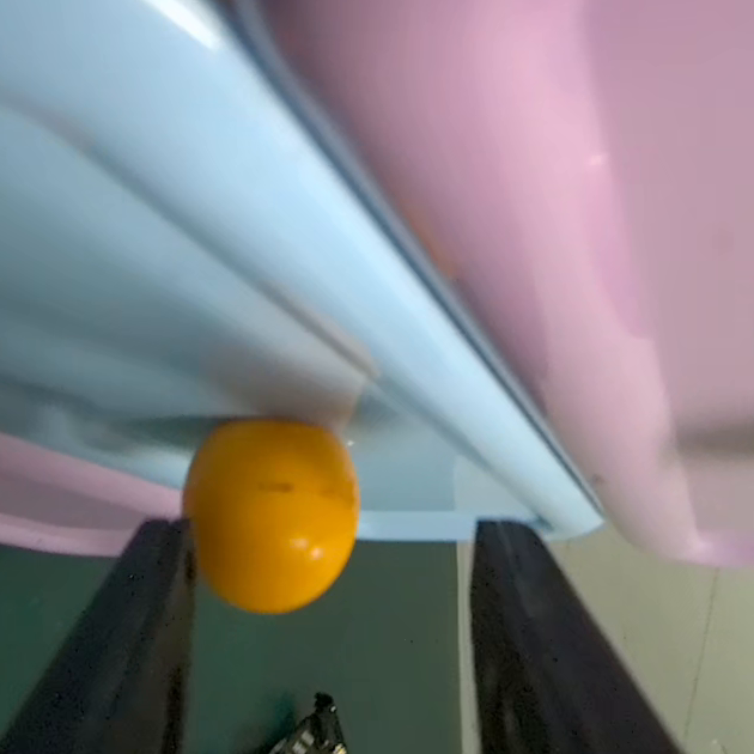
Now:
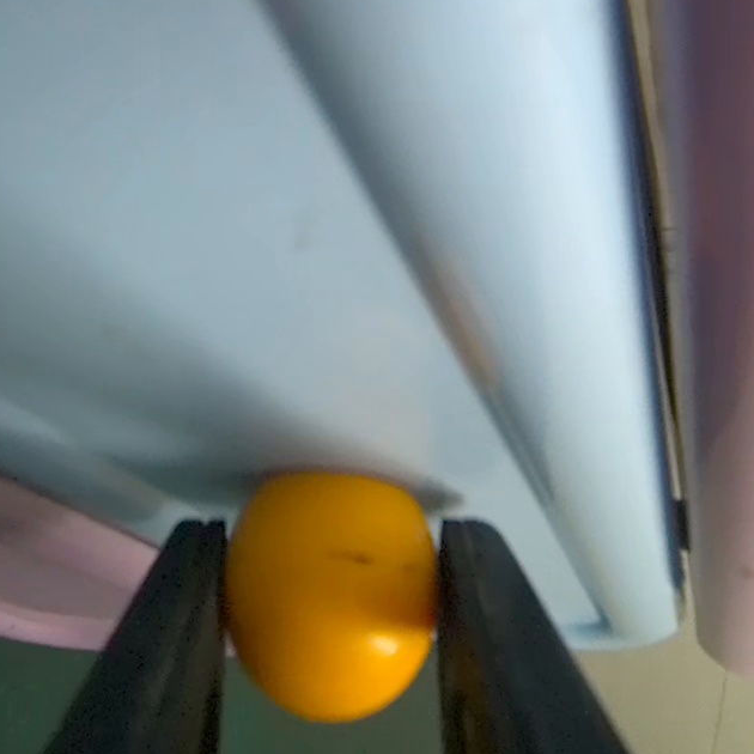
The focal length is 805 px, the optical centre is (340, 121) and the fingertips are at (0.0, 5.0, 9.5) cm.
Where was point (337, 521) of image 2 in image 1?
[264, 461]
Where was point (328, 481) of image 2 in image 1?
[261, 430]
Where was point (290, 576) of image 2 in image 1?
[229, 504]
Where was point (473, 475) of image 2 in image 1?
[386, 422]
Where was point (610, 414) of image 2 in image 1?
[456, 380]
